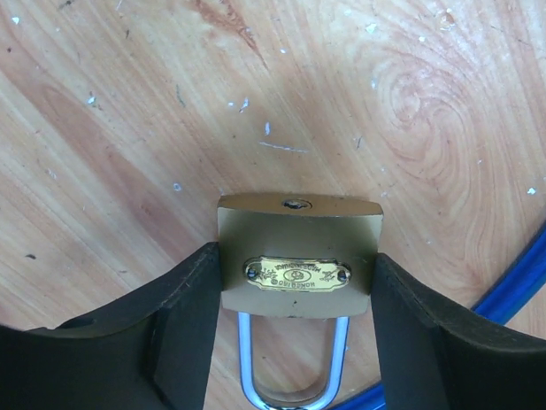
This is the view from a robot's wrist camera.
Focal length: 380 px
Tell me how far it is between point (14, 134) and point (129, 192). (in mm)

42

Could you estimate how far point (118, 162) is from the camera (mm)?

140

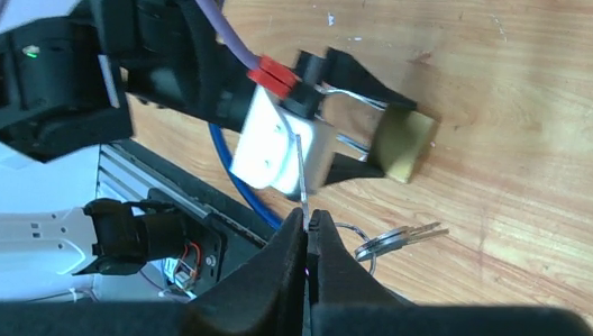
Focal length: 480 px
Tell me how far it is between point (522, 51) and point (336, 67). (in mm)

143

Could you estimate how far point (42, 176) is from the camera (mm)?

853

